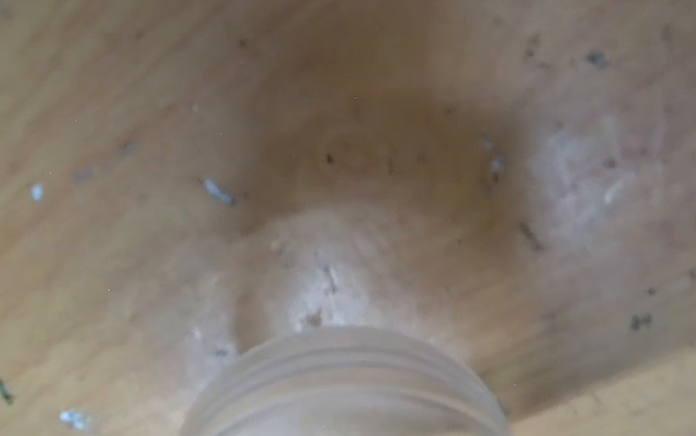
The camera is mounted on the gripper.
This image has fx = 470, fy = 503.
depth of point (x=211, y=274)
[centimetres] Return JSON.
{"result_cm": 9.4}
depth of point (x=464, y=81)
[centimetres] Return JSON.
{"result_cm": 7.6}
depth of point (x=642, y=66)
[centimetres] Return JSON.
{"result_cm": 7.4}
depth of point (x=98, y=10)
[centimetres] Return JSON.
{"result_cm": 7.5}
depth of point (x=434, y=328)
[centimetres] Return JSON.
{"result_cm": 9.6}
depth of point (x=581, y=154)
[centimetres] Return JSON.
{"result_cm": 7.9}
